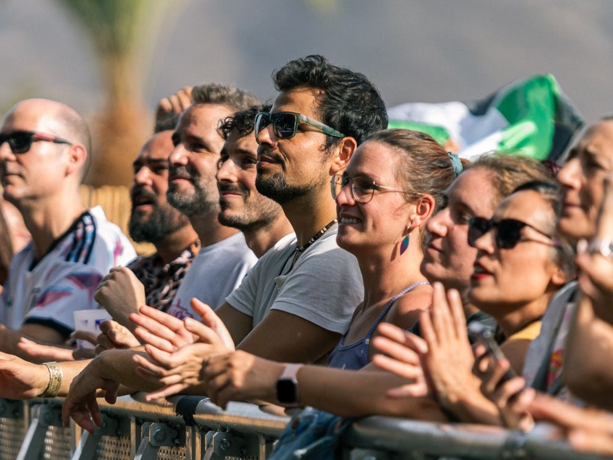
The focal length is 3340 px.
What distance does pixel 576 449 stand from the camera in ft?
22.5

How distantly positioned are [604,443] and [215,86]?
833 cm

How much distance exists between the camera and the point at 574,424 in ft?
21.6

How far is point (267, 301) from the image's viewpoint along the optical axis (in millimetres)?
11712

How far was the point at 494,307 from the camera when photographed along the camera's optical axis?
9264 mm

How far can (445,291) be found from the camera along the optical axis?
32.6ft

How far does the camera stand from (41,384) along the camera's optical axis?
12090 millimetres

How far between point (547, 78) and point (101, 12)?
2939cm

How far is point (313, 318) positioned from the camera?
10750mm

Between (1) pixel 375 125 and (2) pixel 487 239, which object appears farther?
(1) pixel 375 125

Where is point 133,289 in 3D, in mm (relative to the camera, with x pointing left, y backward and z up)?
(629, -12159, -215)

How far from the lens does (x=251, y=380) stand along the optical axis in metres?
9.40

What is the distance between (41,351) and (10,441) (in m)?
0.57

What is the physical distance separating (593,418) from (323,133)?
5444 millimetres

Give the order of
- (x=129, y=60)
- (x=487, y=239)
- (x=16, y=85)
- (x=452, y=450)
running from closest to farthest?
(x=452, y=450) < (x=487, y=239) < (x=129, y=60) < (x=16, y=85)

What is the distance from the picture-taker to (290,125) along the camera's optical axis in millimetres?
11875

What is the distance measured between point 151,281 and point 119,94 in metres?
33.7

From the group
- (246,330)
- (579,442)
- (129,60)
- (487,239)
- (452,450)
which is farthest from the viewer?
(129,60)

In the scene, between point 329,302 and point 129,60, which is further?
point 129,60

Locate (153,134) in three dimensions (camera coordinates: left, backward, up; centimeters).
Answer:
(74, -1606, 46)

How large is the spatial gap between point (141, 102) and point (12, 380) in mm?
37170

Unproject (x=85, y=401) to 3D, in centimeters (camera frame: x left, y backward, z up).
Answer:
(77, -1157, -59)

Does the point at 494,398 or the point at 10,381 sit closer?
the point at 494,398
